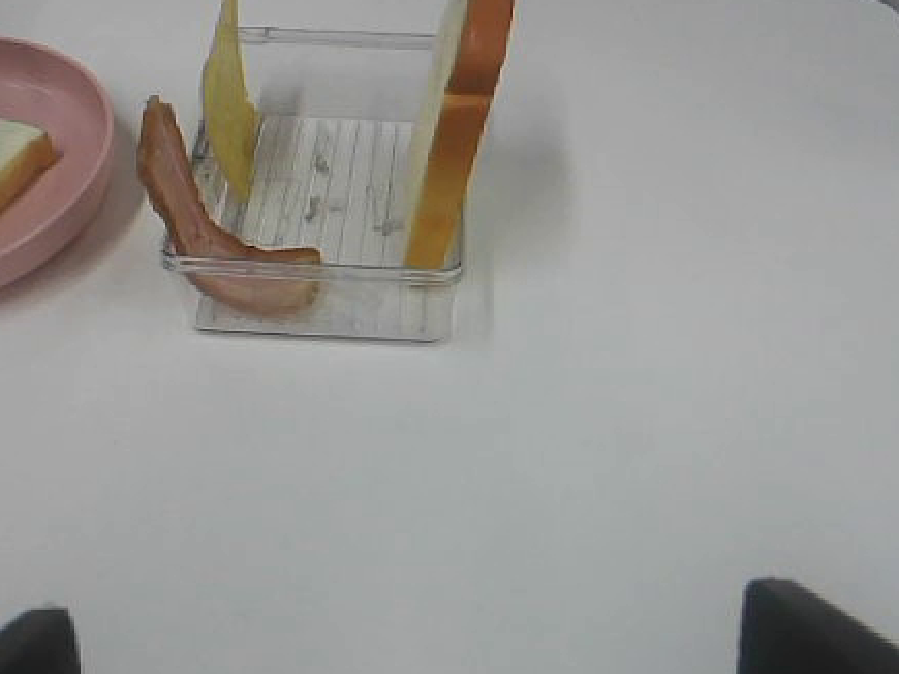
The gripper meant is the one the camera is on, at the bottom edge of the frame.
Starting from the current fingertip position, how should the arm move in the gripper frame to reach the bread seen at 480,11?
A: left: 4.2 centimeters, down: 6.8 centimeters, forward: 35.2 centimeters B: right: 4.2 centimeters, up: 6.8 centimeters, forward: 35.2 centimeters C: right: 4.2 centimeters, down: 6.8 centimeters, forward: 35.2 centimeters D: left: 4.2 centimeters, up: 6.8 centimeters, forward: 35.2 centimeters
B: right: 4.2 centimeters, up: 6.8 centimeters, forward: 35.2 centimeters
